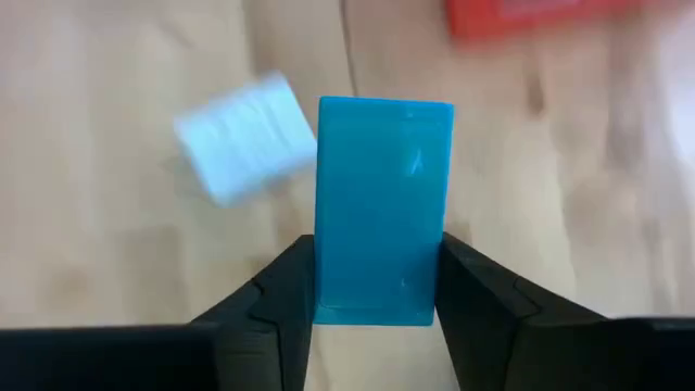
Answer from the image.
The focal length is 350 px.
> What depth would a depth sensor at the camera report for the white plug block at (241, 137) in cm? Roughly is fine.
14
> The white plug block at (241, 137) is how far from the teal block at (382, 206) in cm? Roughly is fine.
7
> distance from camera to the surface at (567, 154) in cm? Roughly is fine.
16
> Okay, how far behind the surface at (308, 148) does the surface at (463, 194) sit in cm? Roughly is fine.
2
